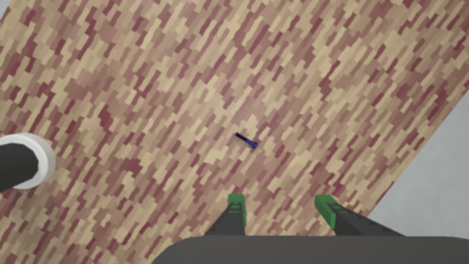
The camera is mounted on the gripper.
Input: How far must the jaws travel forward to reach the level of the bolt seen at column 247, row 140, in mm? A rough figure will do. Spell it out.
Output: two hundred thirty-three millimetres
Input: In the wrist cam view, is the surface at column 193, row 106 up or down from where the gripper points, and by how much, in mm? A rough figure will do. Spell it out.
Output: forty-nine millimetres up
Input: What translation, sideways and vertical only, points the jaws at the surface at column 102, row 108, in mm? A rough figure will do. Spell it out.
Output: two hundred forty-four millimetres to the left / forty-seven millimetres up
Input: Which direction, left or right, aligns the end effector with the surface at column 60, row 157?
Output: left
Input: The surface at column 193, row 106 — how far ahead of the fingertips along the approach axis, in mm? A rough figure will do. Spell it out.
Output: two hundred forty millimetres
